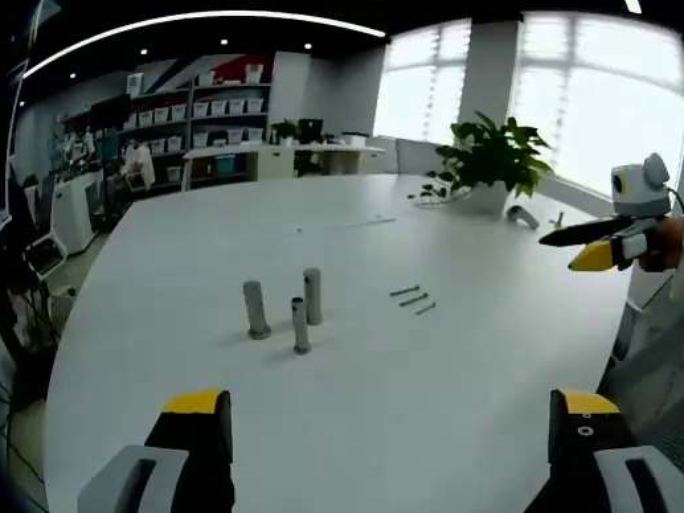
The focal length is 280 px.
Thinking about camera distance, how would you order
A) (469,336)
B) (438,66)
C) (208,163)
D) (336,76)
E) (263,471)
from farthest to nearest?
1. (336,76)
2. (208,163)
3. (438,66)
4. (469,336)
5. (263,471)

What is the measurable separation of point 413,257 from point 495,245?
25.0 centimetres

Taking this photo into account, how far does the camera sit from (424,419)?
0.682ft

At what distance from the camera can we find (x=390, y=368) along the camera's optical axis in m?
0.267

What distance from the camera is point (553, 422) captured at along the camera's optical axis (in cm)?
6.8

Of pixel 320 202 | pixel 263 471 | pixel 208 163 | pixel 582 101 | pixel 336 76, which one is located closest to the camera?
pixel 263 471

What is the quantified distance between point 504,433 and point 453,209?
2.565 ft

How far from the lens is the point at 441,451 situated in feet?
0.581

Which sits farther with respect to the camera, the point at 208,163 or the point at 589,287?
the point at 208,163

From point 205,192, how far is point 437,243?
80.4cm

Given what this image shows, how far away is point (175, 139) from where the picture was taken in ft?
13.366

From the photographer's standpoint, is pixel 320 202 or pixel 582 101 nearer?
pixel 320 202

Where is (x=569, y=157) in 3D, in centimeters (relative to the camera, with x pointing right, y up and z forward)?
(192.5, 91.5, 173.0)

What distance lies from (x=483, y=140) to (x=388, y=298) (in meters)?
0.770

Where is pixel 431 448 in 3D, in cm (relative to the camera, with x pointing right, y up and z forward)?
(6.8, -15.8, 18.1)

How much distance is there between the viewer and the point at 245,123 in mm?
4573

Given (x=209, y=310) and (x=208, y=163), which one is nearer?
(x=209, y=310)

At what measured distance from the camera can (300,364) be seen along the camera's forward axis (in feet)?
0.881

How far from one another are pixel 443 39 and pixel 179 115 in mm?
4344

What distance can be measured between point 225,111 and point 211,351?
17.270ft

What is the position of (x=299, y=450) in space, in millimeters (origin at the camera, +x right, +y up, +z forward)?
(-39, -151, 181)

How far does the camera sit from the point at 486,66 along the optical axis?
2.177 metres

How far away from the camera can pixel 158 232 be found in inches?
22.38
